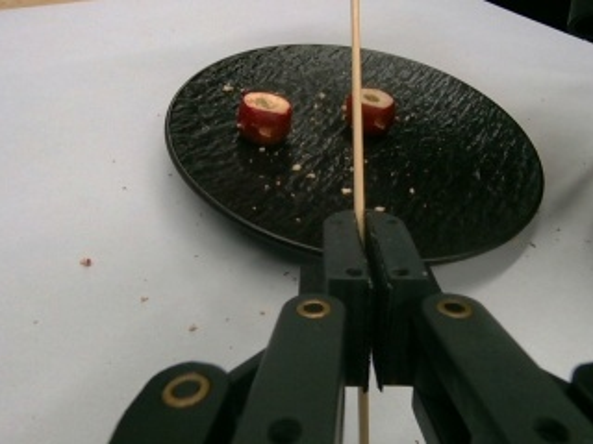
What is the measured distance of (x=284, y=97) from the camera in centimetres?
26.3

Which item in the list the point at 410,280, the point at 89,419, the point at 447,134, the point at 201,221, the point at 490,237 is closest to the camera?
the point at 410,280

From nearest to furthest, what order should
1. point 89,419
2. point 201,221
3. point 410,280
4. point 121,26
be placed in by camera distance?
1. point 410,280
2. point 89,419
3. point 201,221
4. point 121,26

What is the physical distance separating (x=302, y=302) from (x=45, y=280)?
137 mm

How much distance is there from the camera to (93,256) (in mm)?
175

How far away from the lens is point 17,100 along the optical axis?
252 mm

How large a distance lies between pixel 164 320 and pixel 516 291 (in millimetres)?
153

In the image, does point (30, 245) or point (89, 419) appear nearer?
point (89, 419)

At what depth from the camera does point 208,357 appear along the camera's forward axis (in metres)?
0.147

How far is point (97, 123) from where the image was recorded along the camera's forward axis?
0.799 feet

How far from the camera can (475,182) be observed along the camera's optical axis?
0.700ft

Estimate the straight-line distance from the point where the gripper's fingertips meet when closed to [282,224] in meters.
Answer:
0.060

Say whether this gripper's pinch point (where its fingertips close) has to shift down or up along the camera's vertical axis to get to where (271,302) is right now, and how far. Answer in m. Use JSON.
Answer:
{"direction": "down", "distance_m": 0.025}

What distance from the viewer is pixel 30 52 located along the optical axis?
0.971 feet

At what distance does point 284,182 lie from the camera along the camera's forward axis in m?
0.202

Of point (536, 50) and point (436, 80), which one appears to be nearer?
point (436, 80)

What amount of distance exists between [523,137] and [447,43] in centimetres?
20.2

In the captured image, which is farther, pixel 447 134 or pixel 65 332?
pixel 447 134

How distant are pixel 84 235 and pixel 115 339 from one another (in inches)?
2.23

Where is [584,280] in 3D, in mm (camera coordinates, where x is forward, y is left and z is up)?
(187, -141, -29)

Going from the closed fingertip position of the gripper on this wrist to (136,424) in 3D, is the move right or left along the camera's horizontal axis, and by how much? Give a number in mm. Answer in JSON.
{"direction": "left", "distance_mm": 37}

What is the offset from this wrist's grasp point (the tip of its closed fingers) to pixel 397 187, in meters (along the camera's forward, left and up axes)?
(0.097, -0.037, 0.026)

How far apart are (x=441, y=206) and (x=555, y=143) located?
5.68 inches

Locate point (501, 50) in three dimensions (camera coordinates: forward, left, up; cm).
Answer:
(39.1, -20.6, 17.3)

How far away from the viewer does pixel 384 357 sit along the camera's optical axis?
78 mm

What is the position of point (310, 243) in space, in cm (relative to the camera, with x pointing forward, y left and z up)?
(16.0, -0.6, -0.8)

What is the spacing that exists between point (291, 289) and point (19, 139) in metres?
0.175
